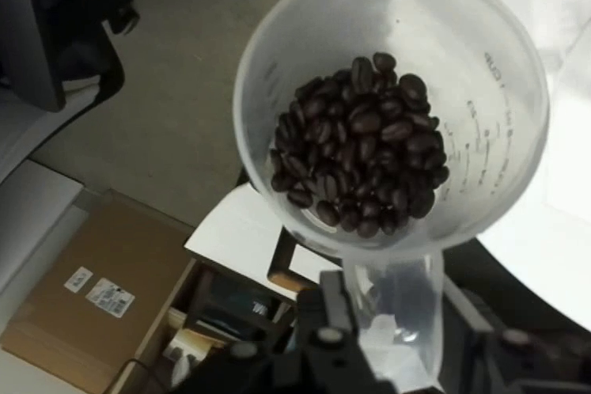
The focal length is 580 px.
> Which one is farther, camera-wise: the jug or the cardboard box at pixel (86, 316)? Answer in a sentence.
Of the jug and the cardboard box at pixel (86, 316), the one with the larger depth is the cardboard box.
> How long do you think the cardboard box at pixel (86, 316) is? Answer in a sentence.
The actual length of the cardboard box at pixel (86, 316) is close to 0.84 metres.
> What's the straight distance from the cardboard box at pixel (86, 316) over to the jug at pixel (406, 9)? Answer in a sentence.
Between the cardboard box at pixel (86, 316) and the jug at pixel (406, 9), the distance is 2.42 metres.
